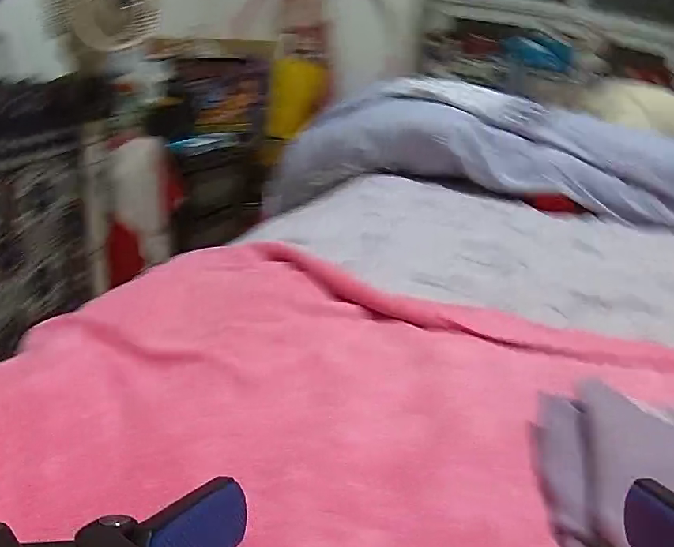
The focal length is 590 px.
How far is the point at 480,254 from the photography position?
0.576m

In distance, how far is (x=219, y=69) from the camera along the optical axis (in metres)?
1.778

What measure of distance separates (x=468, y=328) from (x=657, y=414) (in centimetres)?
13.7

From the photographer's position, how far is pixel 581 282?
521 mm

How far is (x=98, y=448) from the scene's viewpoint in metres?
0.213

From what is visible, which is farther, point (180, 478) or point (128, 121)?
point (128, 121)

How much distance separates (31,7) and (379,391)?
1.573 m

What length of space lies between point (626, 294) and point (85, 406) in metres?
0.464

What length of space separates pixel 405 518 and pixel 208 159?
167.4cm

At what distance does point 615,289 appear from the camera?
509 millimetres

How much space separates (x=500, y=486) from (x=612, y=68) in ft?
9.641

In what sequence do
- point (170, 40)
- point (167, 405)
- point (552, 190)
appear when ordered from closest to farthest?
point (167, 405)
point (552, 190)
point (170, 40)

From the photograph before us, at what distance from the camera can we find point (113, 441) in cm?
21.9

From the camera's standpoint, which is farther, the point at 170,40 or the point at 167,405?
the point at 170,40

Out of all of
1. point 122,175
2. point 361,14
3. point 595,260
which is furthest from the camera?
point 361,14

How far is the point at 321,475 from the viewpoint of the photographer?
22.2 centimetres

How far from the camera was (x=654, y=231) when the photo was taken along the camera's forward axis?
31.42 inches

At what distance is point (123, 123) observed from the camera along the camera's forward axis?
155.1 cm

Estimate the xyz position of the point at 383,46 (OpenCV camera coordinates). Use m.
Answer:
(0.163, -0.938, 2.318)

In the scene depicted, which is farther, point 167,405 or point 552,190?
point 552,190

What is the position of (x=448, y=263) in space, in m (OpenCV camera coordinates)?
(0.101, -0.010, 0.536)

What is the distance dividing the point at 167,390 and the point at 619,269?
0.500m

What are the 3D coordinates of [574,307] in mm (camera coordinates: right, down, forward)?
(193, 25, 457)
